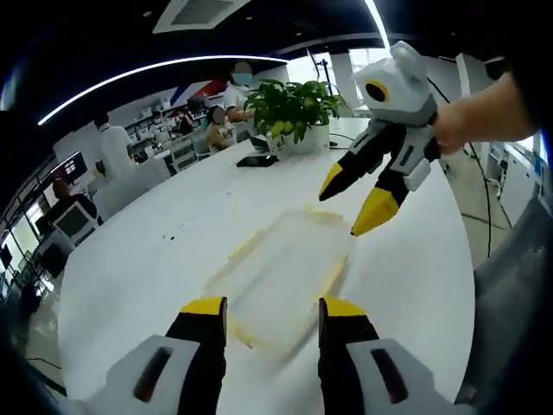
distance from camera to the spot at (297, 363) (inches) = 5.7
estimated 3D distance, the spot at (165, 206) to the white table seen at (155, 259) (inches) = 11.3
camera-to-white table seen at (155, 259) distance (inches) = 12.9
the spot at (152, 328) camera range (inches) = 7.6
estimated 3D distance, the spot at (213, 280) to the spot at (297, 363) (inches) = 7.0
